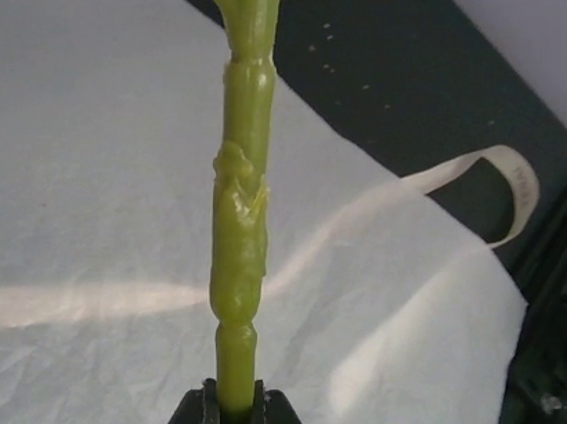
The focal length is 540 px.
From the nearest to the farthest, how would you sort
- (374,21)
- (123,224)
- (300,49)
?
(123,224)
(300,49)
(374,21)

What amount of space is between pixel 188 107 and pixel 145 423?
21.7 cm

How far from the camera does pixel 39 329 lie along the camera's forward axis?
0.894 ft

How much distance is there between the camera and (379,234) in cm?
41.0

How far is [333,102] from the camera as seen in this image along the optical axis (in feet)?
1.547

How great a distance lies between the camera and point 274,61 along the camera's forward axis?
459 millimetres

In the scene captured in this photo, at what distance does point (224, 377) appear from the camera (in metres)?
0.080

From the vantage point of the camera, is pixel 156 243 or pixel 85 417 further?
pixel 156 243

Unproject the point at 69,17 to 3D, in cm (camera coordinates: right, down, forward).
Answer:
(-15.0, -13.7, 37.2)

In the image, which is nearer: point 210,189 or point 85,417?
point 85,417

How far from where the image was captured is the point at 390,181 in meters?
0.440

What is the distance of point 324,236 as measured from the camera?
0.388 meters

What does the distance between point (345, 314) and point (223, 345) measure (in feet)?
0.975

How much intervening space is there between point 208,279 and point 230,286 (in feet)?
0.855

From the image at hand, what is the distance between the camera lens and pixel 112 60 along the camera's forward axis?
374 millimetres

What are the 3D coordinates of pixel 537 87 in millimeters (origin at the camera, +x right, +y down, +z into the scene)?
(316, -155, 714)

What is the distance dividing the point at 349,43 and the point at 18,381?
1.335 feet

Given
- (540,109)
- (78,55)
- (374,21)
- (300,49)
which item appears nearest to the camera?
(78,55)

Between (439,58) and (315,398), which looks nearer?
(315,398)

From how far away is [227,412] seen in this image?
0.083 m

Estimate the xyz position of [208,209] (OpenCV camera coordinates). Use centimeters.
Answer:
(-5.0, -0.2, 35.5)

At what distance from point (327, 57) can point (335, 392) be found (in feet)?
0.970

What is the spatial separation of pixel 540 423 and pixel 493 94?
34.0 cm
